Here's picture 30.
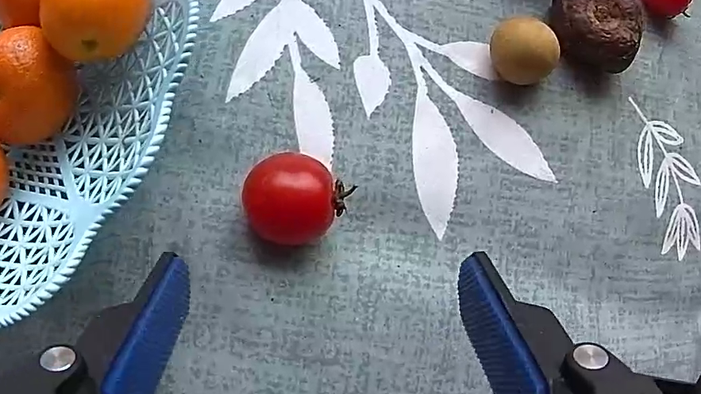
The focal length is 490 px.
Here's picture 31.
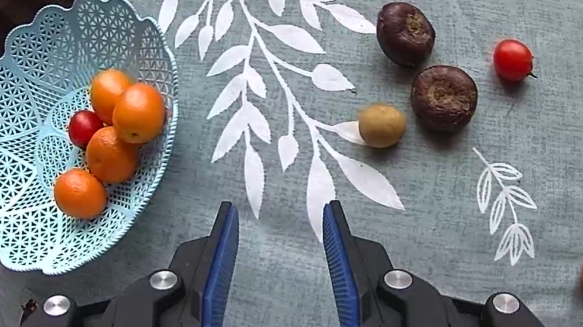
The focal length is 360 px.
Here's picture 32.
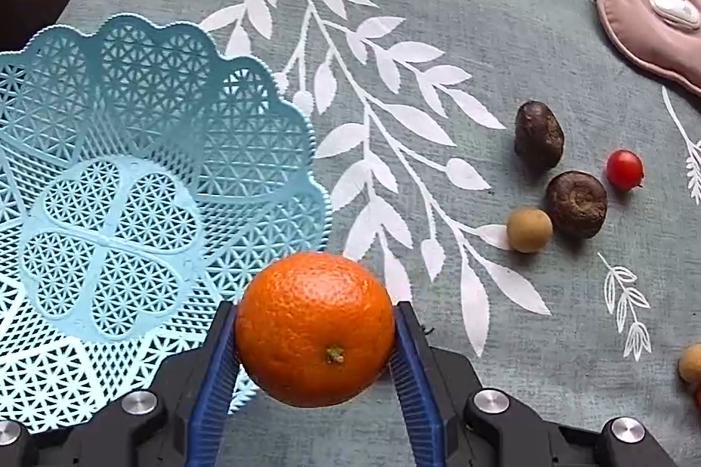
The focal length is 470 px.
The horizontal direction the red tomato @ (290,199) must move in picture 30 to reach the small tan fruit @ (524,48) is right.
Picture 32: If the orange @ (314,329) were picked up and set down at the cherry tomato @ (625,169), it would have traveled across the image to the right.
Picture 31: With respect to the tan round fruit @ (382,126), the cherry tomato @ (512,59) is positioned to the right in the frame.
